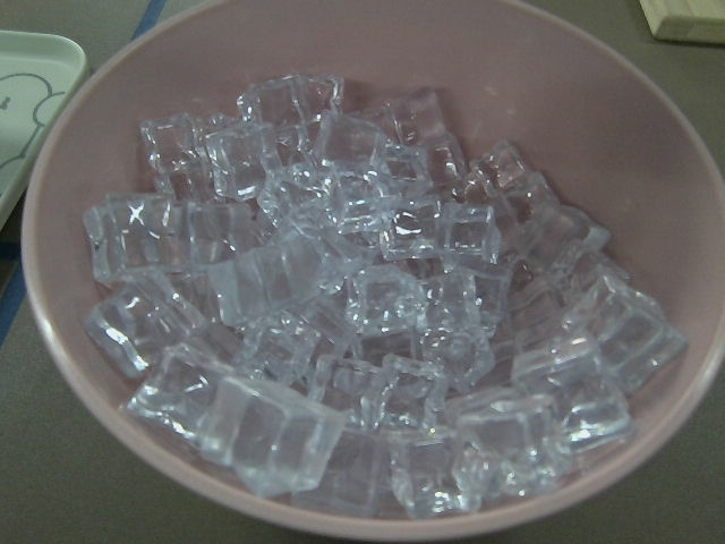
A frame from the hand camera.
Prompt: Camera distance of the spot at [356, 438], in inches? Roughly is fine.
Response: I'd say 5 in.

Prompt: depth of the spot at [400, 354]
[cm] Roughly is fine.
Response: I'd say 17 cm.

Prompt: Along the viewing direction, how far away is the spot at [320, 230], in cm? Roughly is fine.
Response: It's 19 cm away.

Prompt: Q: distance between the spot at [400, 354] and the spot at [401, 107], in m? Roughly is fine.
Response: About 0.11 m.

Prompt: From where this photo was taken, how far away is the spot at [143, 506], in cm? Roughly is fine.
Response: Somewhere near 19 cm.

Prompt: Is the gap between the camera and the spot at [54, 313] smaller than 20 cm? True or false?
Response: true

